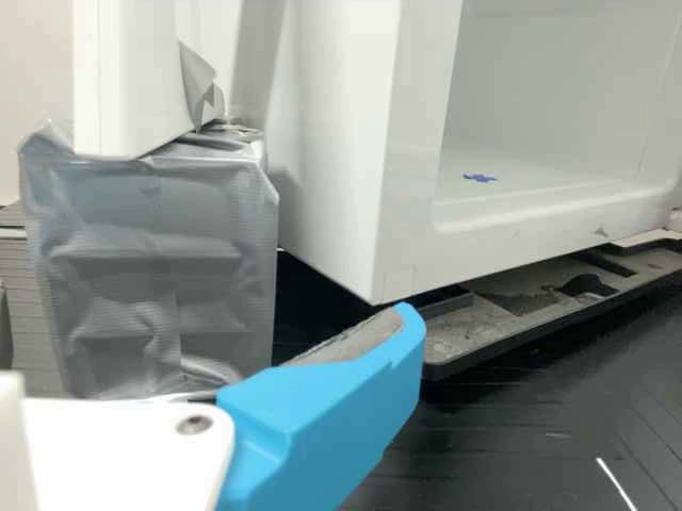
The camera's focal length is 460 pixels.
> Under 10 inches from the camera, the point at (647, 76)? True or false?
False
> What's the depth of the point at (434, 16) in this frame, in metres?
Roughly 0.186 metres
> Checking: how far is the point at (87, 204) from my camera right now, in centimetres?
Roughly 18.3 centimetres
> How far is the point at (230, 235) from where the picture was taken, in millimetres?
Roughly 195 millimetres
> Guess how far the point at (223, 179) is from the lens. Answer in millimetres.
Roughly 185 millimetres
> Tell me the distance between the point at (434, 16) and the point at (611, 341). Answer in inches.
Roughly 9.1 inches
